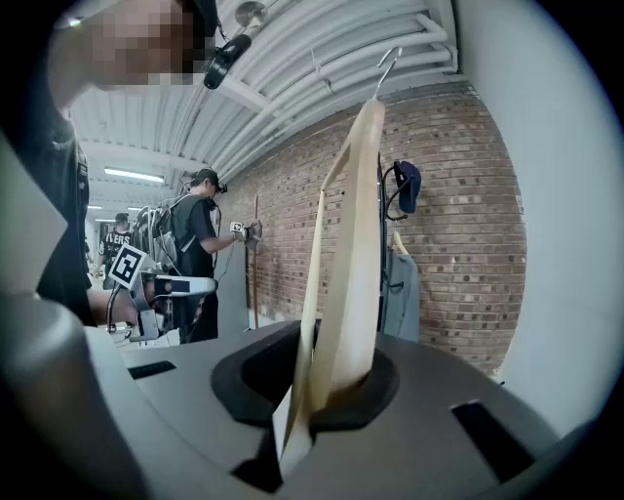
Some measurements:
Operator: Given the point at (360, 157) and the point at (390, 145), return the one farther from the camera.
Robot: the point at (390, 145)
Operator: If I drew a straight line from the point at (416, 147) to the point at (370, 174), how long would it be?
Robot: 118.2 centimetres
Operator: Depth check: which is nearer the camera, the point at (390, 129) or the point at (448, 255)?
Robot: the point at (448, 255)
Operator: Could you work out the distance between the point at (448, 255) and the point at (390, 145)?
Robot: 86.5 centimetres
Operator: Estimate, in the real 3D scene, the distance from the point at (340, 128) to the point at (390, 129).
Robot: 46.1 centimetres
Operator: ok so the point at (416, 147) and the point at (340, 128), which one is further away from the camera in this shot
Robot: the point at (340, 128)
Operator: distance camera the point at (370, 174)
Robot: 8.1 centimetres
